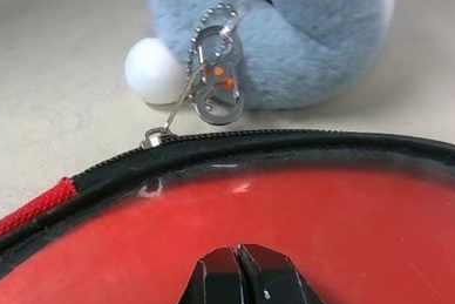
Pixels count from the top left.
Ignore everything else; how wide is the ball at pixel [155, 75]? A grasp on the ball at pixel [155, 75] requires a jaw opening of about 2.3 cm.
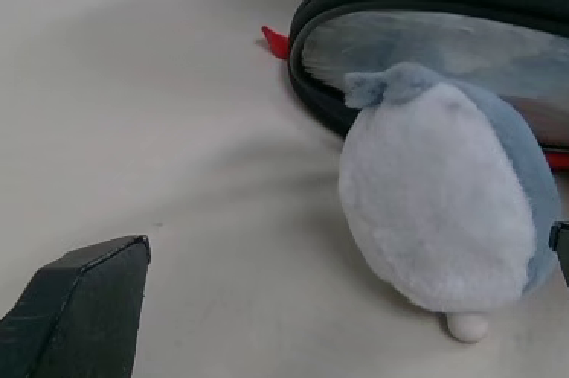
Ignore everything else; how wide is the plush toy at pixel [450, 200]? A grasp on the plush toy at pixel [450, 200] requires a jaw opening of about 7.9 cm.
